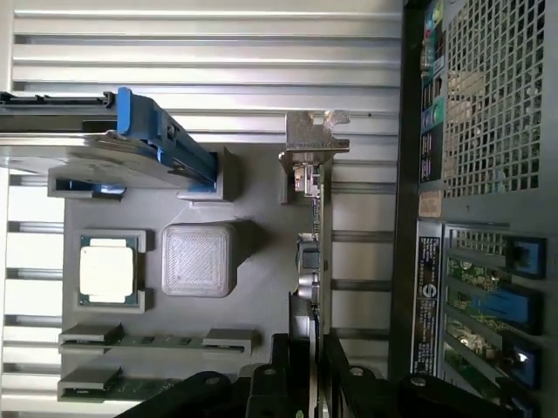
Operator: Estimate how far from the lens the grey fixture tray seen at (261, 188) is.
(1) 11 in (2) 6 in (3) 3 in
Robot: 1
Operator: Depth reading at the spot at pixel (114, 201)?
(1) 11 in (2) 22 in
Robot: 1
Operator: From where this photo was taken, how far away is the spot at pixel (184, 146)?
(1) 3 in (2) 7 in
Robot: 2
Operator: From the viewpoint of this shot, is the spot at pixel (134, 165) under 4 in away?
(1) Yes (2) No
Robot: 2
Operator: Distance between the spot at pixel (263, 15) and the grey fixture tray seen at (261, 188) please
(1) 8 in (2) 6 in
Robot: 2
